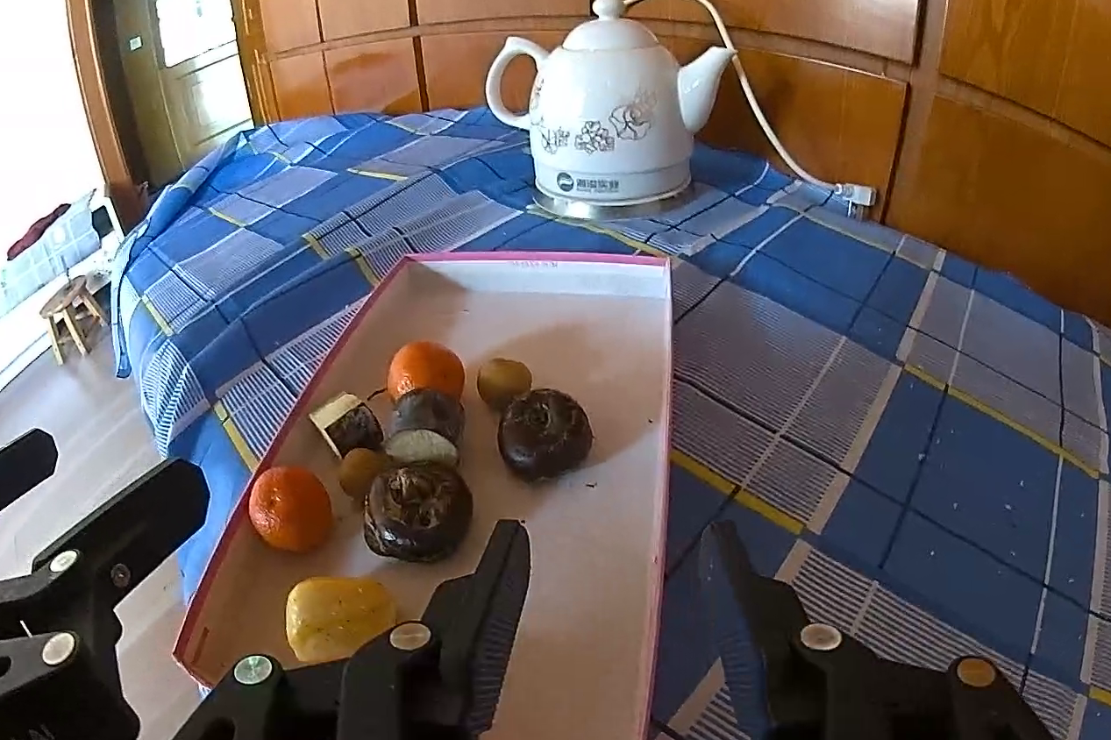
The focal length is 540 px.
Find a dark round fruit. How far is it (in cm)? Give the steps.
Position in the image: (544, 428)
Opposite edges: (500, 454), (585, 412)
Span in the image = sqrt((585 - 500)^2 + (454 - 412)^2) = 95 px
Physical span: about 4.3 cm
Depth = focal length * physical span / span in the image = 540 * 4.3 / 95 = 24.4 cm
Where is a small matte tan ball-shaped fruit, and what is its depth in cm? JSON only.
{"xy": [501, 380], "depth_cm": 26.9}
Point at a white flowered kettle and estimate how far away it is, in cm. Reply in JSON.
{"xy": [613, 119], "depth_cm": 39.5}
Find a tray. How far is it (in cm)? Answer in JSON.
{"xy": [588, 321], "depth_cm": 33.7}
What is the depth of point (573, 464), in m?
0.24
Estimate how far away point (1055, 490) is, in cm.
24.1
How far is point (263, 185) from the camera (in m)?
0.62
